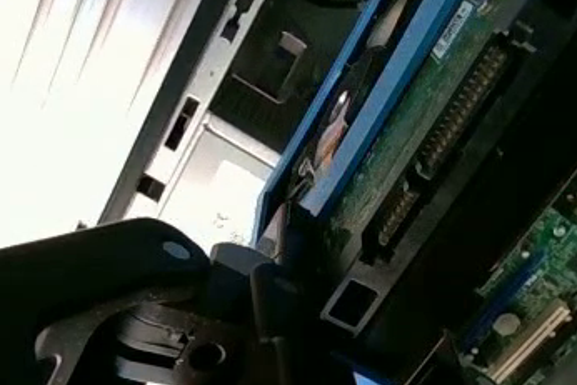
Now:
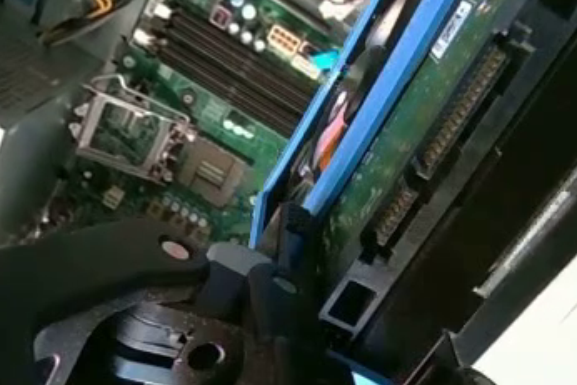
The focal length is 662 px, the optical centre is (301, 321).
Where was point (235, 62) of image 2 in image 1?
hidden
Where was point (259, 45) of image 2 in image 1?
hidden
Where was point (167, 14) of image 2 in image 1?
hidden
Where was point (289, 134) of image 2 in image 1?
hidden
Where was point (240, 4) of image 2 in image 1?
hidden
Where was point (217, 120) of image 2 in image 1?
hidden
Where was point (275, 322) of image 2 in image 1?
on the gripper
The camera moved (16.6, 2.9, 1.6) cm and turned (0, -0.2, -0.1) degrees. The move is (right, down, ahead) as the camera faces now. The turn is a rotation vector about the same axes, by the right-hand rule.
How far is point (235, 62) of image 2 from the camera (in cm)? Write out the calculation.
In image 1: hidden, so can't triangulate
Depth by eye ~ 41.6 cm
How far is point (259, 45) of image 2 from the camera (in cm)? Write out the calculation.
In image 1: hidden, so can't triangulate
Depth by eye ~ 40.4 cm
